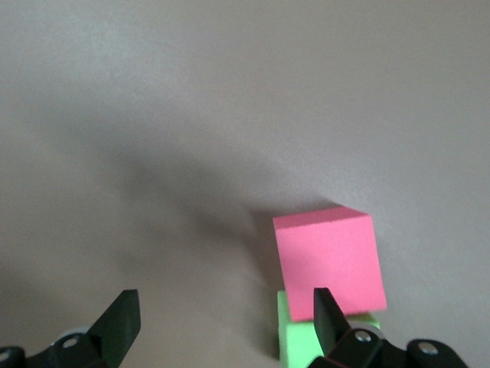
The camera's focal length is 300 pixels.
Prompt: Based on the wrist camera, what up or down move of the end effector aligns it with the green block at (295,346) in cm?
Response: I'd say 4 centimetres down.

Prompt: Can you tell me how I should move the hand, sideways, vertically and forward or back, to get to the red block at (329,261) in cm?
Response: Move the gripper 6 centimetres right, 1 centimetre up and 2 centimetres forward.

Prompt: The green block at (295,346) - right of the hand or not? Answer yes or no.
Response: Yes

